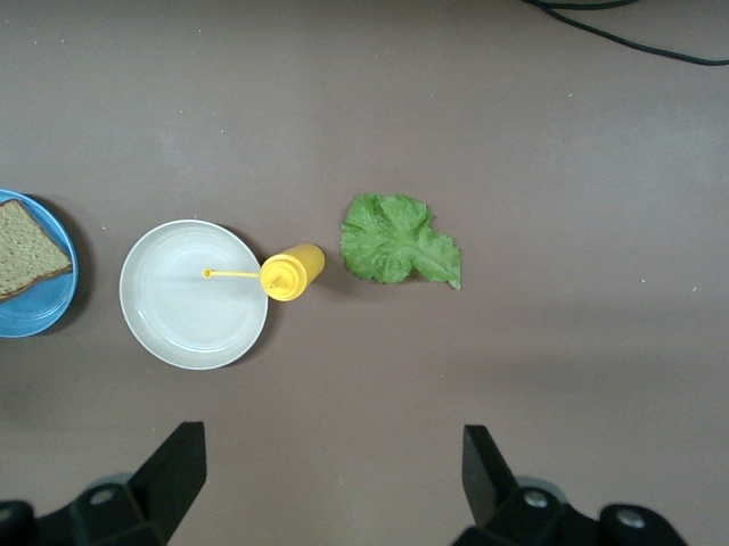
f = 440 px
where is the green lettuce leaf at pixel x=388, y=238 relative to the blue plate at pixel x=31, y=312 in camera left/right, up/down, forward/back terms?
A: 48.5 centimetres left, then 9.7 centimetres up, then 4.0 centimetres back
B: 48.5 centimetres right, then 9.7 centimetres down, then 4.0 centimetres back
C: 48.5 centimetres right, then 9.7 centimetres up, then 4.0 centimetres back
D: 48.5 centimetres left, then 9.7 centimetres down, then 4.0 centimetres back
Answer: C
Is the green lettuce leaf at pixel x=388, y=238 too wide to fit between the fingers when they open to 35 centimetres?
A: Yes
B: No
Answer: B
